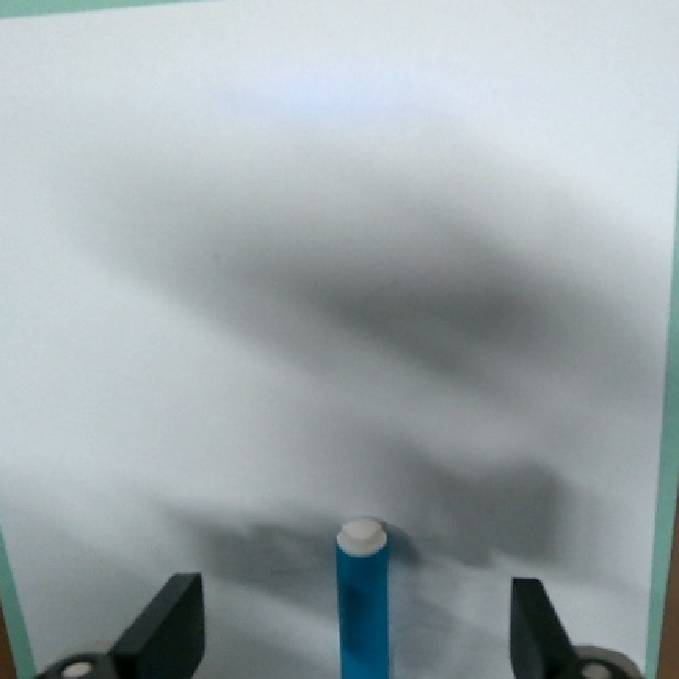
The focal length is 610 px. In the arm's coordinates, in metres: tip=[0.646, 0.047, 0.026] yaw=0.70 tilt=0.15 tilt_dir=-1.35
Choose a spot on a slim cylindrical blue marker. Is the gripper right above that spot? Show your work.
Slim cylindrical blue marker: at (361, 628)
Where the gripper would land: (368, 568)
Error right in the picture: about -0.003 m
Error up in the picture: about -0.021 m
Picture right, in the arm's axes = (cos(yaw), sin(yaw)) = (cos(0.70), sin(0.70)) = (0.765, 0.644)
Picture up, in the arm's axes = (-sin(yaw), cos(yaw)) = (-0.644, 0.765)
Move = error right * picture right + error up * picture up = -0.003 * (0.765, 0.644) + (-0.021) * (-0.644, 0.765) = (0.011, -0.018) m
Goal = tip + move = (0.646, 0.047) + (0.011, -0.018) = (0.657, 0.029) m
Length of the move = sqrt(0.011^2 + (-0.018)^2) = 0.021 m
Lined up (within 0.02 m)? 0.021 >= 0.02, so no
